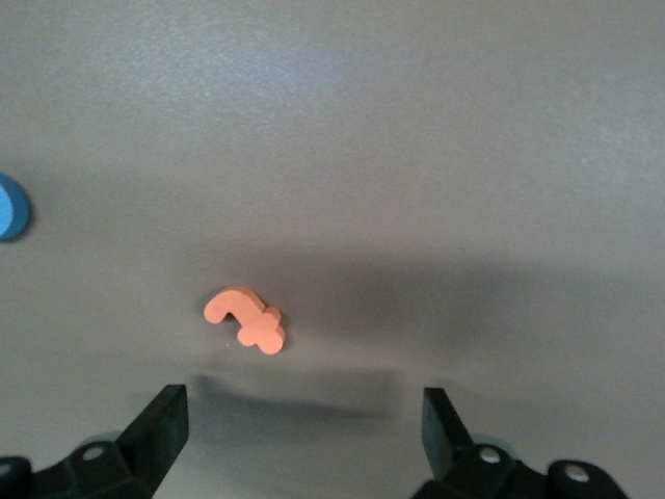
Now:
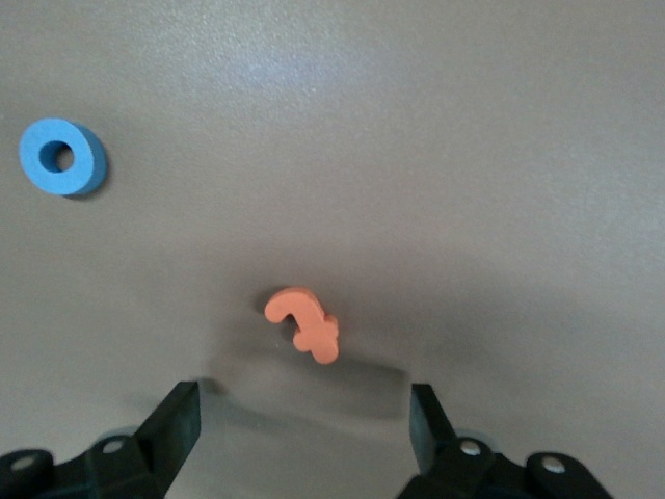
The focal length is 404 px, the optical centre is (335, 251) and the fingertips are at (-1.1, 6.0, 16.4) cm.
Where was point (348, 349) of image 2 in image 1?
[293, 337]
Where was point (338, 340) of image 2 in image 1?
[280, 329]
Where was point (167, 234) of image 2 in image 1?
[101, 259]
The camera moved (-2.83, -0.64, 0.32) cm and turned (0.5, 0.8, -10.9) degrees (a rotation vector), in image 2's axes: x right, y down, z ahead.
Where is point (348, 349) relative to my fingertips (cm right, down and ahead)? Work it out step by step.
In image 1: (293, 337)
Lens distortion: small
With the camera's turn undone = (293, 337) rotated by (-0.5, -0.8, 10.9) degrees = (271, 331)
Disparity in x = 271 − 348 = -77 px
Pixels from centre = 271 − 335 = -64 px
Depth = (focal length × move right − pixels from centre × move ahead) / disparity = (404 × (-2.83) − (-64) × 0.32) / (-77) = (-1143.32 − (-20.48)) / (-77) = -1122.84 / (-77) = 14.6 cm
Right of the camera = (x − centre x) × depth / focal length = (348 − 335) × 14.6 / 404 = 0.5 cm
Down from the camera = (y − centre y) × depth / focal length = (349 − 251) × 14.6 / 404 = 3.5 cm
From the fingertips = (right, down, depth) − fingertips = (0.5, 3.5, 14.6) − (-1.1, 6.0, 16.4) = (1.6, -2.5, -1.8) cm
Between the fingers? no
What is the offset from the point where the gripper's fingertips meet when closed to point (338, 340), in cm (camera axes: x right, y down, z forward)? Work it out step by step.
In image 1: (280, 329)
Lens distortion: small
With the camera's turn undone = (280, 329) rotated by (-0.5, -0.8, 10.9) degrees = (260, 320)
Disparity in x = 260 − 338 = -78 px
Pixels from centre = 260 − 335 = -75 px
Depth = (focal length × move right − pixels from centre × move ahead) / disparity = (404 × (-2.83) − (-75) × 0.32) / (-78) = (-1143.32 − (-24)) / (-78) = -1119.32 / (-78) = 14.4 cm
Right of the camera = (x − centre x) × depth / focal length = (338 − 335) × 14.4 / 404 = 0.1 cm
Down from the camera = (y − centre y) × depth / focal length = (340 − 251) × 14.4 / 404 = 3.2 cm
From the fingertips = (right, down, depth) − fingertips = (0.1, 3.2, 14.4) − (-1.1, 6.0, 16.4) = (1.2, -2.8, -2.0) cm
Between the fingers? no
